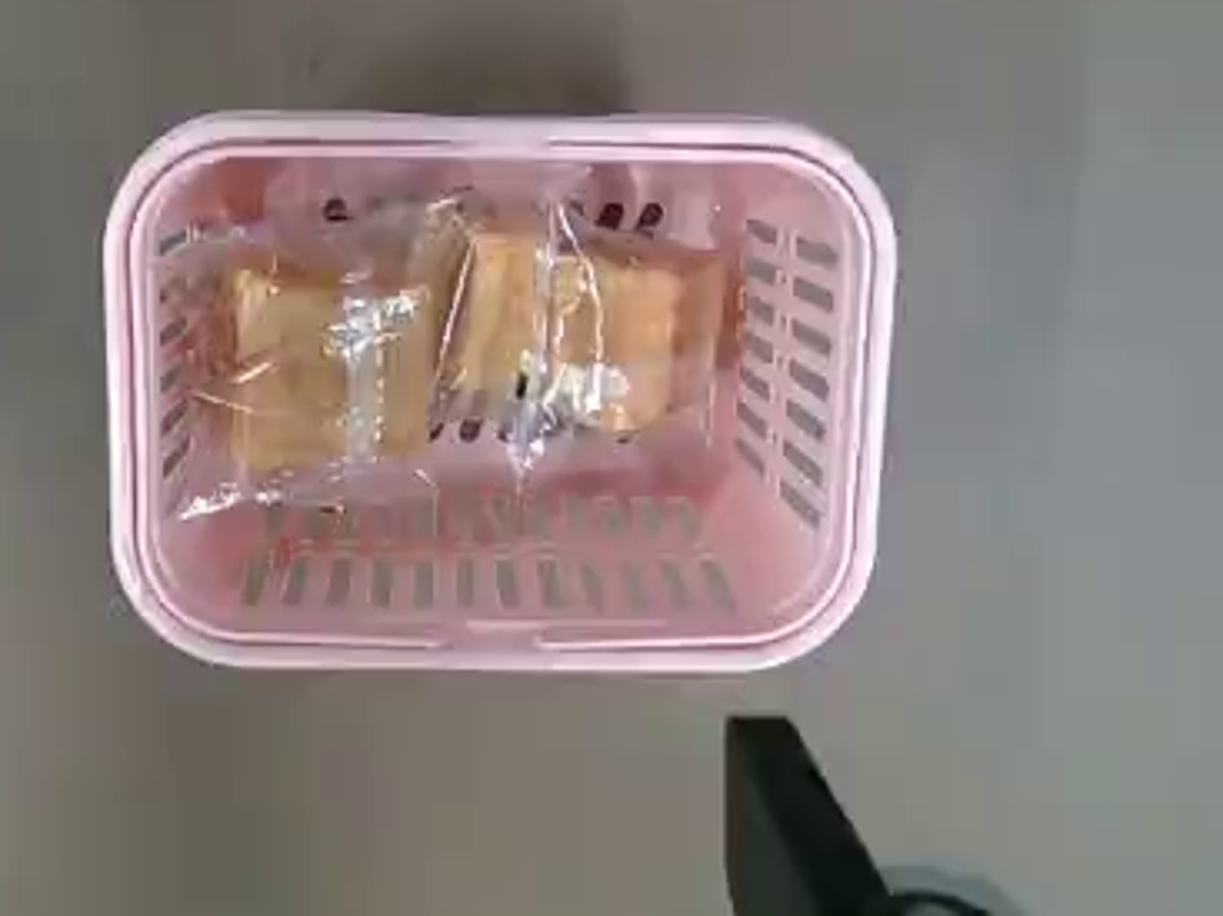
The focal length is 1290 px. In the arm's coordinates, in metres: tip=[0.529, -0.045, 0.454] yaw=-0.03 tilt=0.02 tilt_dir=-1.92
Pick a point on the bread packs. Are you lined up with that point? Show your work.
Bread packs: at (428, 351)
Going straight down, the gripper lands at: (417, 297)
Gap right in the picture ≈ 0.004 m
Gap up in the picture ≈ -0.020 m
Picture right, in the arm's axes = (cos(yaw), sin(yaw)) = (cos(-0.03), sin(-0.03)) = (1.000, -0.030)
Picture up, in the arm's axes = (-sin(yaw), cos(yaw)) = (0.030, 1.000)
Move = gap right × picture right + gap up × picture up = 0.004 × (1.000, -0.030) + (-0.020) × (0.030, 1.000) = (0.003, -0.020) m
New position = tip + move = (0.529, -0.045) + (0.003, -0.020) = (0.532, -0.065) m
Length of the move = √(0.003² + (-0.020)²) = 0.02022 m
Lined up (within 0.02 m)? 0.02022 ≥ 0.02, so no
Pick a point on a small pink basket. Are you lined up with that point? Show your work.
Small pink basket: at (511, 587)
Going straight down, the gripper lands at: (417, 297)
Gap right in the picture ≈ 0.036 m
Gap up in the picture ≈ -0.120 m
Picture right, in the arm's axes = (cos(yaw), sin(yaw)) = (cos(-0.03), sin(-0.03)) = (1.000, -0.030)
Picture up, in the arm's axes = (-sin(yaw), cos(yaw)) = (0.030, 1.000)
Move = gap right × picture right + gap up × picture up = 0.036 × (1.000, -0.030) + (-0.120) × (0.030, 1.000) = (0.032, -0.121) m
New position = tip + move = (0.529, -0.045) + (0.032, -0.121) = (0.561, -0.166) m
Length of the move = √(0.032² + (-0.121)²) = 0.125 m
Lined up (within 0.02 m)? 0.125 ≥ 0.02, so no
